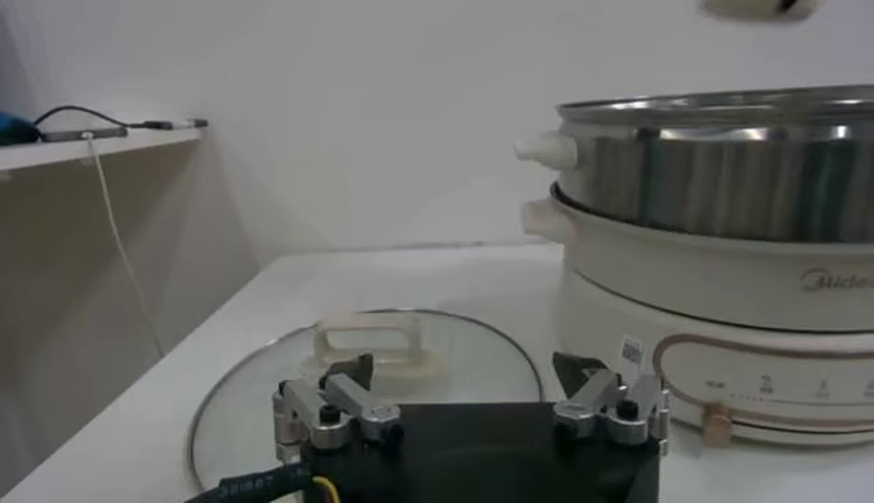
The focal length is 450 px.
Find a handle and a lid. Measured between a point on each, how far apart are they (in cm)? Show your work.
Handle: at (359, 321), depth ≈ 36.8 cm
Lid: at (459, 357), depth ≈ 43.0 cm
Difference across the image ≈ 9.4 cm
Depth difference = 43.0 - 36.8 = 6.2 cm
Distance = sqrt(difference across the image^2 + depth difference^2) = sqrt(9.4^2 + 6.2^2) = 11.3 cm
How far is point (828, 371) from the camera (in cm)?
26.7
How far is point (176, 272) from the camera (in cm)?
79.4
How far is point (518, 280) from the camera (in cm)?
59.4
